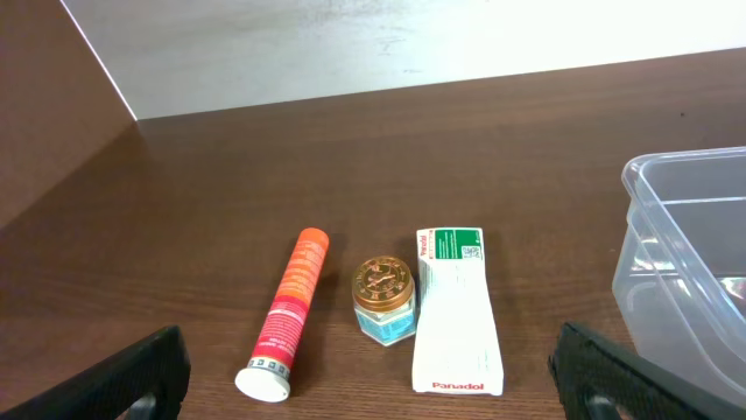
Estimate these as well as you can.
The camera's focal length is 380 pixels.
What is the real-world size of the container at <385, 299> at its longest? No need to be exact.
=> Approx. 6 cm
To grasp the container at <385, 299>, what opening width is needed? No need to be exact.
=> Approx. 4 cm
